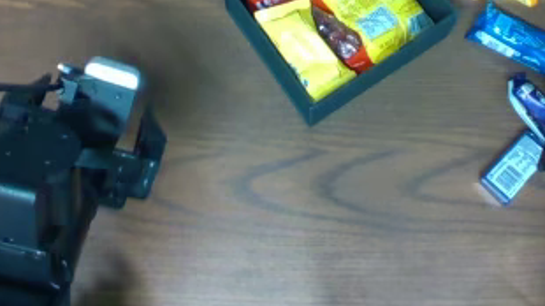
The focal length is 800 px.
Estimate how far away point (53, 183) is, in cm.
52.5
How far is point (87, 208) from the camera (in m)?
0.612
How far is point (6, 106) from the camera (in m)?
0.648
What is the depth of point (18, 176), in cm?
51.4
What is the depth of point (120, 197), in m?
0.679
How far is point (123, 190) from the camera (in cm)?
67.4
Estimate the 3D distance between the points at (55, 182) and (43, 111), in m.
0.137
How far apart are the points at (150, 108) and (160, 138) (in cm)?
6.3
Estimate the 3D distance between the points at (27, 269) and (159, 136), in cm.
17.0
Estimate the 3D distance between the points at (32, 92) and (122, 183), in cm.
10.6
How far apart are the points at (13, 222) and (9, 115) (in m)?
0.158
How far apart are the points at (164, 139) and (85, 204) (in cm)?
9.4
